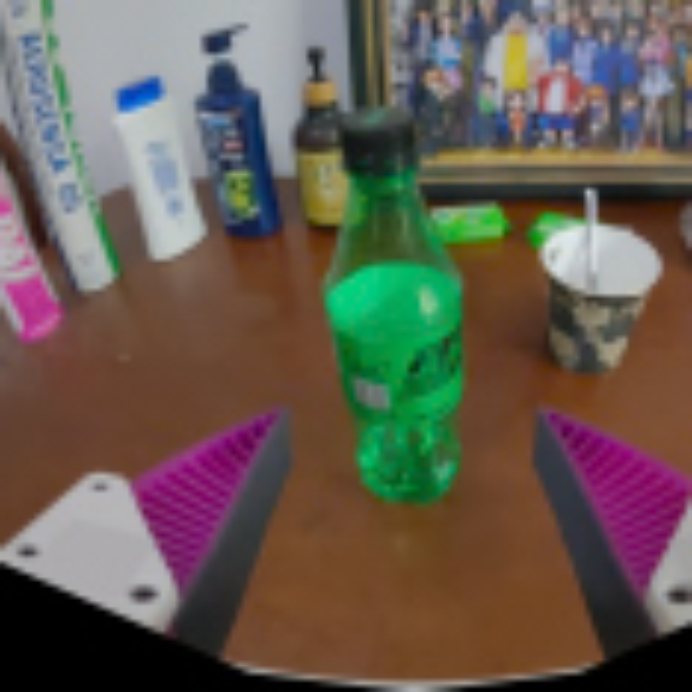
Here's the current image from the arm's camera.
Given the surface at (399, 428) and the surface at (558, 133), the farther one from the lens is the surface at (558, 133).
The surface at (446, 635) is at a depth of 0.263 meters.
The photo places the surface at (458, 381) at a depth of 0.261 meters.
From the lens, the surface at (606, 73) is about 0.487 meters away.
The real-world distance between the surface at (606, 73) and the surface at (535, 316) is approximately 0.316 meters.
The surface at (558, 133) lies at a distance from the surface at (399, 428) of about 0.457 meters.
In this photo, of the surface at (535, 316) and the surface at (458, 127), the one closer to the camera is the surface at (535, 316).
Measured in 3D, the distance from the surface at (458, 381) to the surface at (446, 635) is 0.155 meters.
